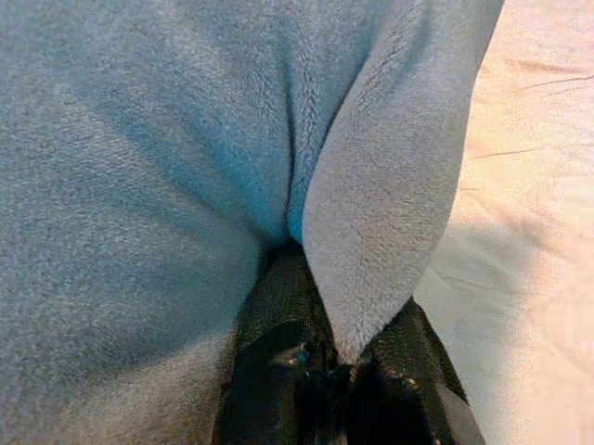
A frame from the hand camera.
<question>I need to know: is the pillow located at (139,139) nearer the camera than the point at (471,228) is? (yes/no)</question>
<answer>yes</answer>
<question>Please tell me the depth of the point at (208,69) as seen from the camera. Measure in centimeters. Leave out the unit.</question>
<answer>7</answer>
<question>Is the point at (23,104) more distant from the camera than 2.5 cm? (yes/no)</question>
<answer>yes</answer>
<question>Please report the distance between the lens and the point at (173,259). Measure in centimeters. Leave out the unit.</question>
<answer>7</answer>
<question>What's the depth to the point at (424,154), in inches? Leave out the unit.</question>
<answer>3</answer>
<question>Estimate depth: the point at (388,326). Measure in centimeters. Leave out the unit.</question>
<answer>6</answer>
